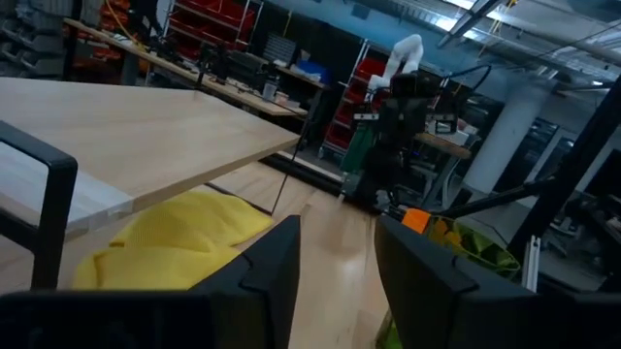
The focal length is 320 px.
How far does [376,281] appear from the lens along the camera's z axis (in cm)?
48.4

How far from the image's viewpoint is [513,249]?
71.0cm

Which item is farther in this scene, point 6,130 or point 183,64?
point 183,64

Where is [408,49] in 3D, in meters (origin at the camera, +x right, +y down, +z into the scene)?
(0.695, -0.929, 2.280)

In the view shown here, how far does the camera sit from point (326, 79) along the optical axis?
146.01 inches

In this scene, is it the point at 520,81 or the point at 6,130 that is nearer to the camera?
the point at 6,130

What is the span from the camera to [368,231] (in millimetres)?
646

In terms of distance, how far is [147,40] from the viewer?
2373mm

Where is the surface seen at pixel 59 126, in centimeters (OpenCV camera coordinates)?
(-18.3, -3.7, 22.4)

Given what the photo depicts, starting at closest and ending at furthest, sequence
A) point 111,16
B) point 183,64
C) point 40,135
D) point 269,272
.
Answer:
point 269,272 → point 40,135 → point 183,64 → point 111,16

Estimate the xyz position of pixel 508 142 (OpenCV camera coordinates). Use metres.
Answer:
(2.592, -0.464, 4.115)

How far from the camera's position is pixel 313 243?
51.2cm

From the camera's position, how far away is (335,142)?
377.2 centimetres

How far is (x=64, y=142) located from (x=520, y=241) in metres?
0.82

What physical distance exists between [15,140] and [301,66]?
3809 millimetres

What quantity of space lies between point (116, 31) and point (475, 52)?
4.06 metres

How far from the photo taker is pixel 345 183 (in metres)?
0.80

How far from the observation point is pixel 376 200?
0.76 meters

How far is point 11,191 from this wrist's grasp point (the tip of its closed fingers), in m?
0.16

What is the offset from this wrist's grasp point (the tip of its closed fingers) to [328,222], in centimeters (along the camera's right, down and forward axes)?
(2.0, 6.9, 49.9)

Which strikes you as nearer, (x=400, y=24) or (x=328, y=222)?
(x=328, y=222)

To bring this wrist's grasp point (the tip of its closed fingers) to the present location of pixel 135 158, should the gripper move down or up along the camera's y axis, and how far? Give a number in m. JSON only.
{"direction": "up", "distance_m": 0.032}

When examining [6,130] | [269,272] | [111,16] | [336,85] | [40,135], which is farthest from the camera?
[336,85]

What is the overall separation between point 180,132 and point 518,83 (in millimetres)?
4812

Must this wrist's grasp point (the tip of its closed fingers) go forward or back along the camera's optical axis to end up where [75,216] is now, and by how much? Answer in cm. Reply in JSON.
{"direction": "forward", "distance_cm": 3.8}

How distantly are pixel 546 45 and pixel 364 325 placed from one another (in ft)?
16.00

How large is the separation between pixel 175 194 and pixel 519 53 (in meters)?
4.95
